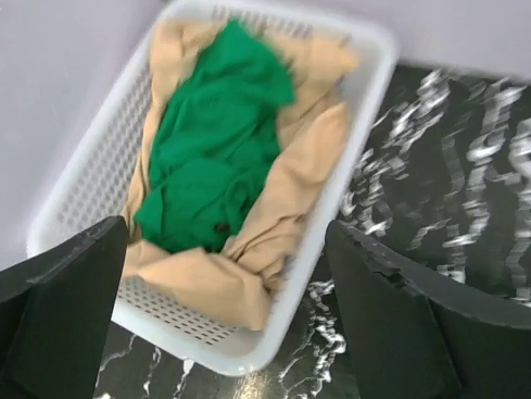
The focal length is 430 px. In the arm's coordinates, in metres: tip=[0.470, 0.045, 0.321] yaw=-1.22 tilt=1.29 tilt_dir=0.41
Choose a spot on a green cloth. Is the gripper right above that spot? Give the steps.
Green cloth: pixel (214, 152)
Spot straight below the gripper: (285, 308)
Error right in the picture ~ -0.074 m
Error up in the picture ~ 0.168 m
Picture right, in the arm's axes = (cos(yaw), sin(yaw)) = (cos(-1.22), sin(-1.22)) = (0.344, -0.939)
Picture up, in the arm's axes = (-sin(yaw), cos(yaw)) = (0.939, 0.344)
Move = error right * picture right + error up * picture up = -0.074 * (0.344, -0.939) + 0.168 * (0.939, 0.344) = (0.132, 0.127) m
New position = tip + move = (0.470, 0.045) + (0.132, 0.127) = (0.602, 0.172) m
Length of the move = sqrt(0.132**2 + 0.127**2) = 0.183 m
Lined up (within 0.02 m)? 0.183 >= 0.02, so no
